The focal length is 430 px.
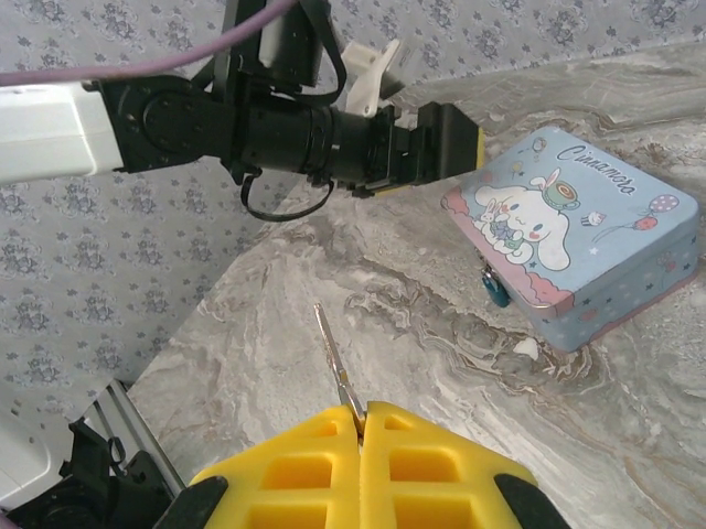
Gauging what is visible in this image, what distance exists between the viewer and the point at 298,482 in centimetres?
7.4

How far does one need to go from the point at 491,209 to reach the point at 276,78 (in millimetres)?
210

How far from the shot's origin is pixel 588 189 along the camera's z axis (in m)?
0.336

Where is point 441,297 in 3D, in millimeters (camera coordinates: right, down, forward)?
(91, 33, 448)

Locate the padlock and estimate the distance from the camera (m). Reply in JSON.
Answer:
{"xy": [493, 289], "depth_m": 0.395}

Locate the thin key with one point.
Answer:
[335,369]

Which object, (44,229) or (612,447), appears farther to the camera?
(44,229)

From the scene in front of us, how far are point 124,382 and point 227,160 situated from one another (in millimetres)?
594

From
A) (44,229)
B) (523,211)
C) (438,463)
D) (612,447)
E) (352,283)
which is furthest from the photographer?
(44,229)

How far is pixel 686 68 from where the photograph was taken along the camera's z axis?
461 millimetres

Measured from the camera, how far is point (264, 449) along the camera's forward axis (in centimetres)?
7.3

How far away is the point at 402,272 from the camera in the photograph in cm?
50.2

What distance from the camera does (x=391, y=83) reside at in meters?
0.361

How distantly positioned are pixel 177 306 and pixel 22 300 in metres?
0.222

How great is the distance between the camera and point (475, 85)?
67.5 cm

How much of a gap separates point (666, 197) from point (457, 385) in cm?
21.5

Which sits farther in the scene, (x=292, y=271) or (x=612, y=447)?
(x=292, y=271)

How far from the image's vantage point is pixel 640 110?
0.460m

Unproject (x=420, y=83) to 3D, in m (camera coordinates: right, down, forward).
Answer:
(0.122, -0.334, 0.787)
